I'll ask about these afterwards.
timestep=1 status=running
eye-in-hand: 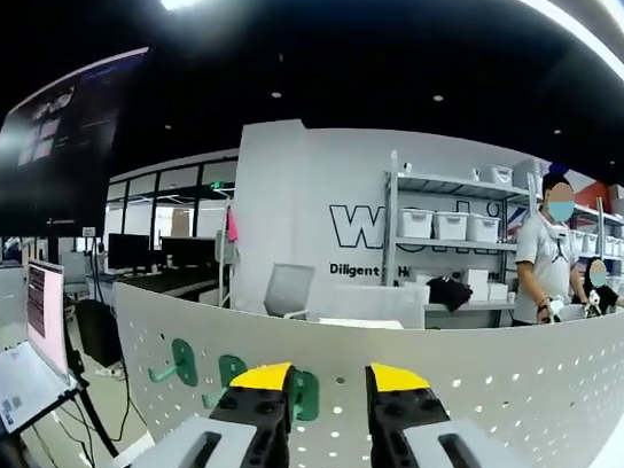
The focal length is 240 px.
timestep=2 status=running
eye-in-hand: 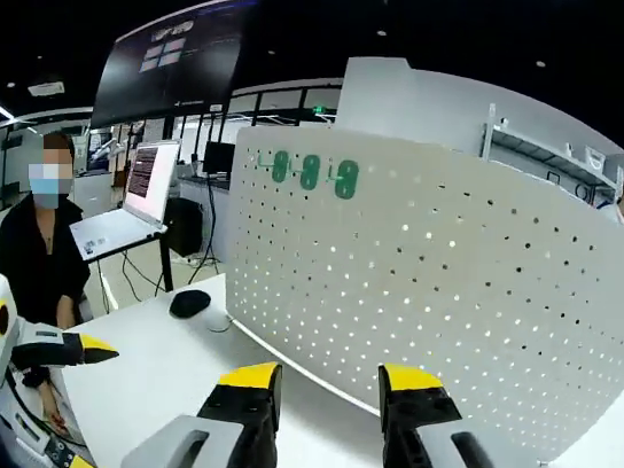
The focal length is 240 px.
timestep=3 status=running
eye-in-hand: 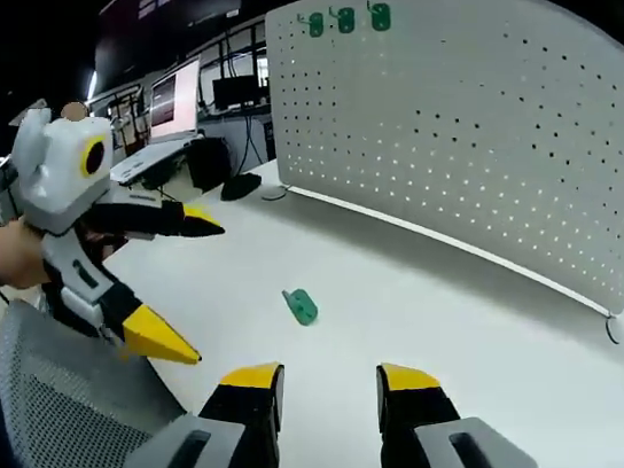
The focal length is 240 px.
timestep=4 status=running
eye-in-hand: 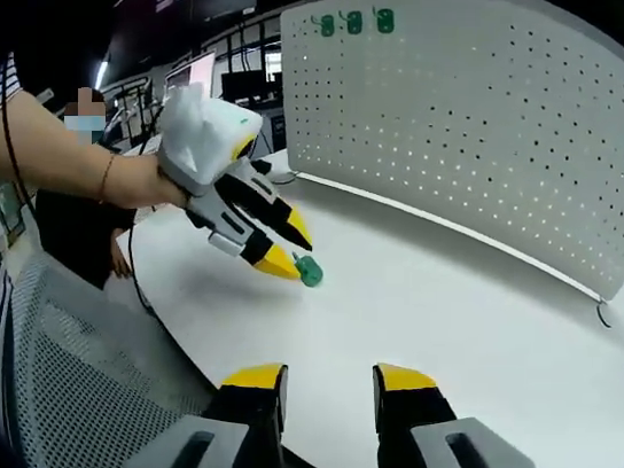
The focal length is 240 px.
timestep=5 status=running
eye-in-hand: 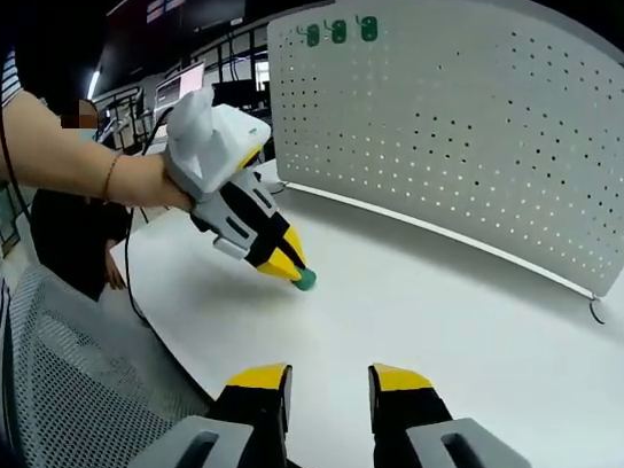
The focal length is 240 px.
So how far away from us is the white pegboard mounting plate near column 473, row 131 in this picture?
The depth is 0.25 meters.

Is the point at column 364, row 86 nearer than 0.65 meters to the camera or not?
Yep

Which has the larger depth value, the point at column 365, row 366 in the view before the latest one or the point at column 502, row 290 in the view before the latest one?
The point at column 502, row 290 in the view before the latest one lies farther out.

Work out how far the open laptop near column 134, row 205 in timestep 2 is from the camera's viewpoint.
It's roughly 0.65 meters from the lens.

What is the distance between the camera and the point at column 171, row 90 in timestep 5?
It's roughly 0.62 meters from the lens.

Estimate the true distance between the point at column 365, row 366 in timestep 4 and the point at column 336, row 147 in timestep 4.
About 0.36 meters apart.

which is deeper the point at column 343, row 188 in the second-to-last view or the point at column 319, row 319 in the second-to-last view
My answer is the point at column 343, row 188 in the second-to-last view.

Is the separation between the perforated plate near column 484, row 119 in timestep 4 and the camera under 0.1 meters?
Nope

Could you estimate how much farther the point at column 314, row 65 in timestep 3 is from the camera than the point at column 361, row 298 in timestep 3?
The point at column 314, row 65 in timestep 3 sits 0.05 meters further back.

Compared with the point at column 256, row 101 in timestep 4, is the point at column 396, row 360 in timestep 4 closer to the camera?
Yep

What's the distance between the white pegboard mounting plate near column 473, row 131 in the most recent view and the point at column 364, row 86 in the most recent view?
About 0.17 meters.

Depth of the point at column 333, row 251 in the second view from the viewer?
Its depth is about 0.29 meters.

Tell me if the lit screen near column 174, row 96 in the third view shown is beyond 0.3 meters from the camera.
Yep

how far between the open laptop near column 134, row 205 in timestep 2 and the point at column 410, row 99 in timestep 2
Just about 2.79 meters.

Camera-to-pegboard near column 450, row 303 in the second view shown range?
0.21 meters.

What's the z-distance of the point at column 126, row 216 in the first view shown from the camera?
3.86 meters or so.

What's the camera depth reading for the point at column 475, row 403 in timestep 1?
I'd say 0.11 meters.

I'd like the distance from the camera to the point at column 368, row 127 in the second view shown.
That's 2.62 meters.

